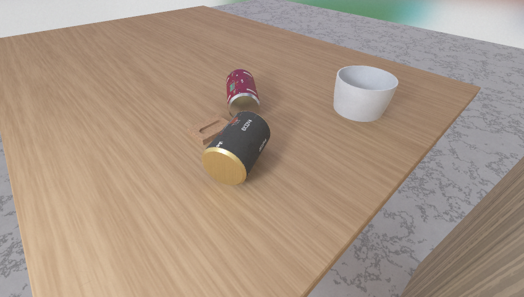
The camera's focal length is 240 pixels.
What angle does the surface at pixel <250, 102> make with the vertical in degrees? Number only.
0
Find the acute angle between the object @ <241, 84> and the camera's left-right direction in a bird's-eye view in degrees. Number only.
82
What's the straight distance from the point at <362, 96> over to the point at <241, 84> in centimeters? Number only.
24
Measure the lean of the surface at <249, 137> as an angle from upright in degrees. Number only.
52
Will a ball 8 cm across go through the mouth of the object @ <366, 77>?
Yes
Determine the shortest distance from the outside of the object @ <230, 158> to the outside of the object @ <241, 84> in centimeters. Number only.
6
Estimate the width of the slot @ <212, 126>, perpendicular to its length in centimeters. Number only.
2
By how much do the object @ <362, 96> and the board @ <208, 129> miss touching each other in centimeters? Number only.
23
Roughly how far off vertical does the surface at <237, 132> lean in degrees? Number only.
83
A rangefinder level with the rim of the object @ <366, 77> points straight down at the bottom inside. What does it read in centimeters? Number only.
7
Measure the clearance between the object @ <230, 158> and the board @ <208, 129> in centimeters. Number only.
3
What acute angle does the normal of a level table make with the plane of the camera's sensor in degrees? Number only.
41
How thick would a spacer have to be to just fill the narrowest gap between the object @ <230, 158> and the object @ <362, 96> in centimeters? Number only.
19
